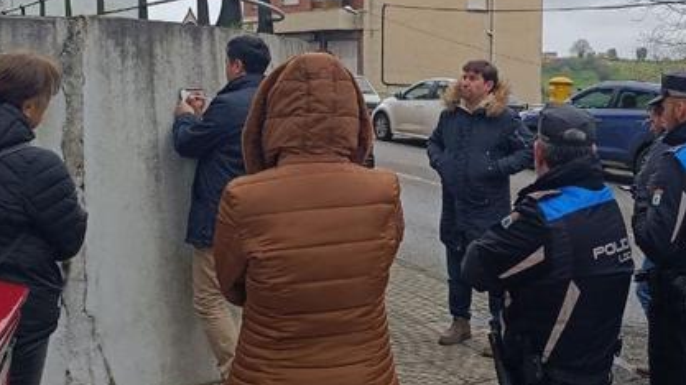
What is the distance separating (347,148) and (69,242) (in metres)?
1.21

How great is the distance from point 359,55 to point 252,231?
38184 mm

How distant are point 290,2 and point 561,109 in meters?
41.2

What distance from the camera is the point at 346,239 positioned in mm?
2551

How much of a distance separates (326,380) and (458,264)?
3894 mm

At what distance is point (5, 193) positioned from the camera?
128 inches

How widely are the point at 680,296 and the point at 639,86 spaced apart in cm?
1343

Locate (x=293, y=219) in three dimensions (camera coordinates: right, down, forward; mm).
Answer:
(-125, 69, 2507)

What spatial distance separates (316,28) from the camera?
41.0 metres

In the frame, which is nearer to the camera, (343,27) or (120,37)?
(120,37)

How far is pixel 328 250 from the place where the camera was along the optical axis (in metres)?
2.53

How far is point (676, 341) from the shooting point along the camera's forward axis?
138 inches

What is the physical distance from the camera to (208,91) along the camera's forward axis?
5.36 meters

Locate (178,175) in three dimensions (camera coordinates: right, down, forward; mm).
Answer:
(-852, -96, 5121)

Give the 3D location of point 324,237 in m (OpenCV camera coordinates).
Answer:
(-0.04, 0.12, 2.53)

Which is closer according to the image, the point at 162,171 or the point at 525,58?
the point at 162,171

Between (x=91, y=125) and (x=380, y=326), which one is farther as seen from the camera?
(x=91, y=125)

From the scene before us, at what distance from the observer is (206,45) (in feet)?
17.4

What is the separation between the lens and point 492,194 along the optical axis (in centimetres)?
584

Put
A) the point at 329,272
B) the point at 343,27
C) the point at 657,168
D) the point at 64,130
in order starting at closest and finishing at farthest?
the point at 329,272 < the point at 657,168 < the point at 64,130 < the point at 343,27

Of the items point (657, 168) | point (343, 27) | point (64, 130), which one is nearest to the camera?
point (657, 168)

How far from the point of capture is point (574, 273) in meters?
2.92

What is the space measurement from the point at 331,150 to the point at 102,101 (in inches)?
101
